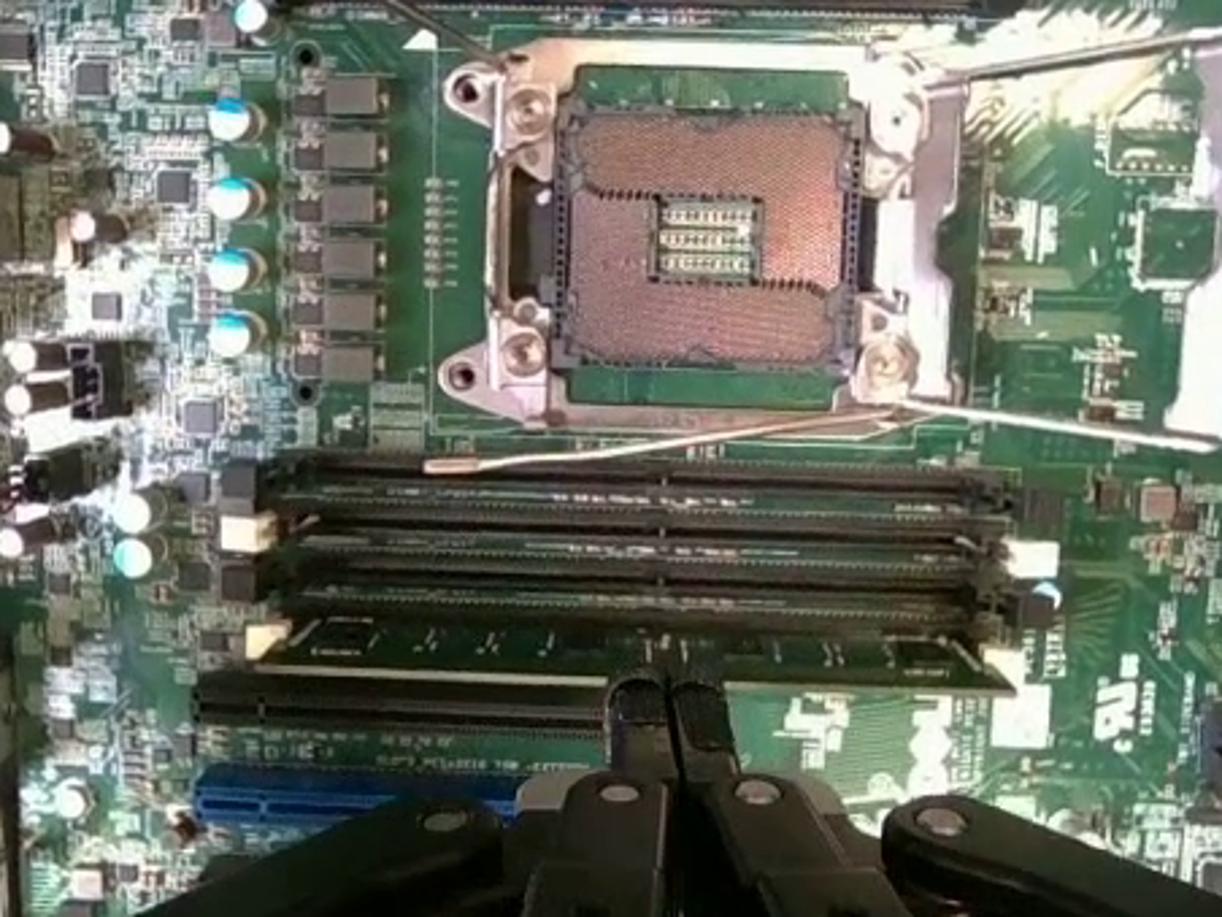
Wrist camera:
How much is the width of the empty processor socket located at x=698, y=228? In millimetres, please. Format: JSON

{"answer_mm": 56}

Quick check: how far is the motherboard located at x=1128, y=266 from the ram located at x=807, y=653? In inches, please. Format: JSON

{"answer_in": 3.8}

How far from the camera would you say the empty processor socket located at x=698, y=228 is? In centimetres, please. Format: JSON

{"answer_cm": 20.7}

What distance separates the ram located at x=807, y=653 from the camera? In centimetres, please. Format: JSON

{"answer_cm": 20.2}

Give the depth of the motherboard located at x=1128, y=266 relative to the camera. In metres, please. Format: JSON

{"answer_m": 0.205}

